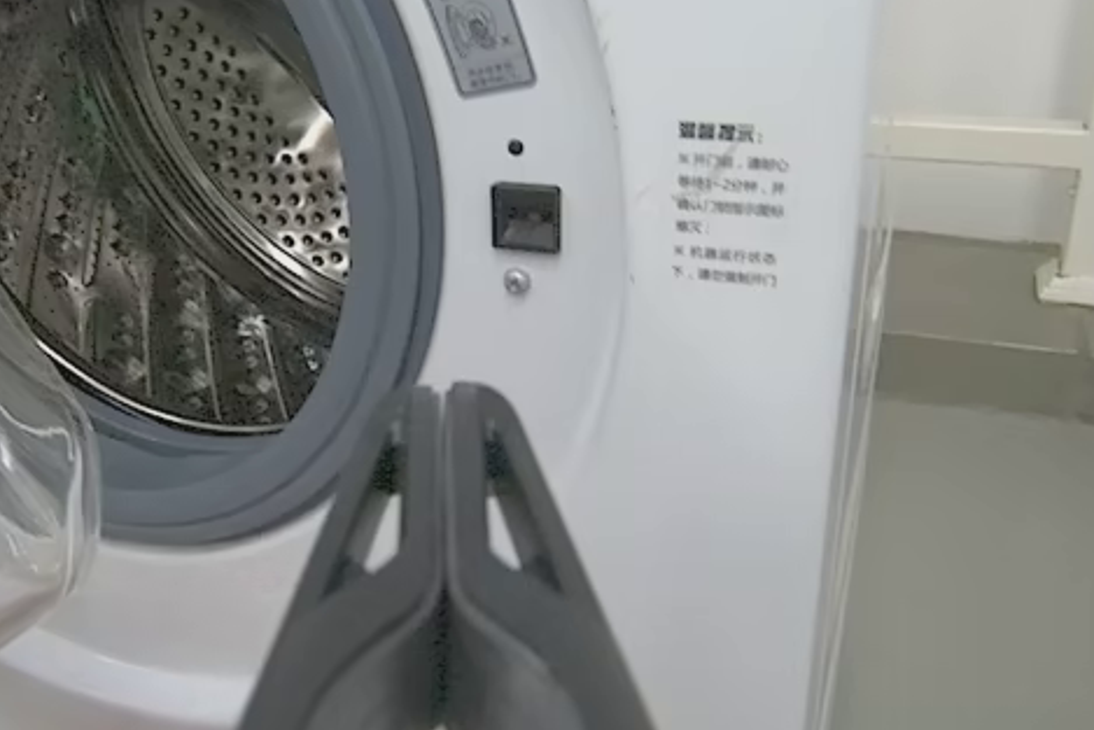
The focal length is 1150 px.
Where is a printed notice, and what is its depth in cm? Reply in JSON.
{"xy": [726, 169], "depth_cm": 30.1}
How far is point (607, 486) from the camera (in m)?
0.356
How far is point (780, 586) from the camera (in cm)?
34.3
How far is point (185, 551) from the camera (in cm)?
47.6
